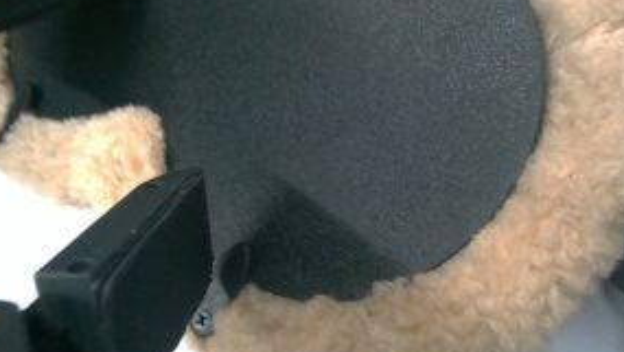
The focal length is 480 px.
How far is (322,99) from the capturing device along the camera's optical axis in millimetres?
97

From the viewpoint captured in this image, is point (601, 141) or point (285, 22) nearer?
point (601, 141)

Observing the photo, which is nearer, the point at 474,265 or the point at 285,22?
the point at 474,265

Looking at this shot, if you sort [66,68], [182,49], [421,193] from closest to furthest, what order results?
[421,193] < [182,49] < [66,68]

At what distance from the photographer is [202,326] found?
0.095 metres

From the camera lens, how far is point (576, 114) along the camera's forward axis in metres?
0.083

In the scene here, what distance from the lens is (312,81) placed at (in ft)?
0.323

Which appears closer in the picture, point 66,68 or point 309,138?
point 309,138

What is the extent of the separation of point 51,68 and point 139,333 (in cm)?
10.9

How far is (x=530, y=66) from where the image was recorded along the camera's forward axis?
86mm

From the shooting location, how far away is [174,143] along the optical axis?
0.113m

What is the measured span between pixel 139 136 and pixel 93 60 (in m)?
0.039

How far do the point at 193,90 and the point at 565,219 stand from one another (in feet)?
0.272

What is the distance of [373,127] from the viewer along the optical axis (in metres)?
0.091

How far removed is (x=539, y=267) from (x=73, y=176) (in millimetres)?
108

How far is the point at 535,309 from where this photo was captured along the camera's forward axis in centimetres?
7.2

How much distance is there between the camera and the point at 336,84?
0.096 m

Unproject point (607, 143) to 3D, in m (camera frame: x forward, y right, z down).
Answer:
(0.076, 0.051, -0.006)

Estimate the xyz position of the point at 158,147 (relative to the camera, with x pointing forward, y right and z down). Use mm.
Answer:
(113, -35, -7)

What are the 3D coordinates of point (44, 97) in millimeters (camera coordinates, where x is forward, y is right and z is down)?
(147, -77, -23)

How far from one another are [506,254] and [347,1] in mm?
60

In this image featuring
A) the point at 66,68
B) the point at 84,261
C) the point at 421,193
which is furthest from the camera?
the point at 66,68

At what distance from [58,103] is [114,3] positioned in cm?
3.3
